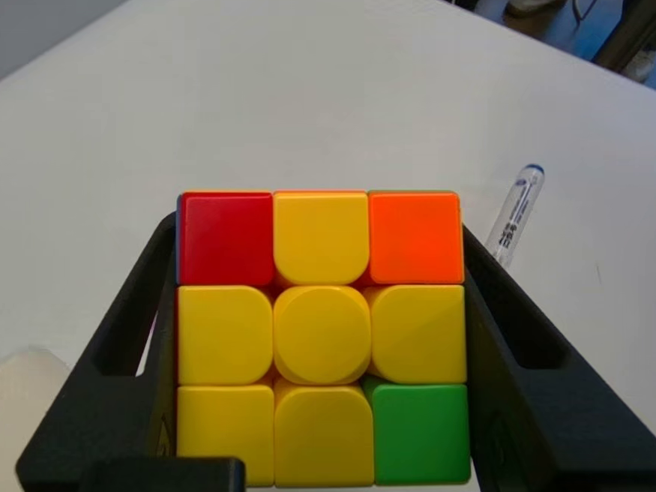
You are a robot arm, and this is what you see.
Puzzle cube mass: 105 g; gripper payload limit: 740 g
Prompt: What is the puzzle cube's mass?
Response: The puzzle cube's mass is 105 g.

Prompt: I want to know how far the cube at (322, 336) is from the table at (88, 155). A rough figure will do. Tell me briefly.
Response: Close to 276mm.

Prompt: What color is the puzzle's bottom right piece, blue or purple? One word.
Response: Green

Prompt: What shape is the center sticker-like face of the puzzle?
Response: Round

Prompt: Identify whichever of the table at (88, 155) and the cube at (322, 336) lies farther from the camera. Tell me briefly.
Response: the table

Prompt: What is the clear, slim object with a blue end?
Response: A pen or marker

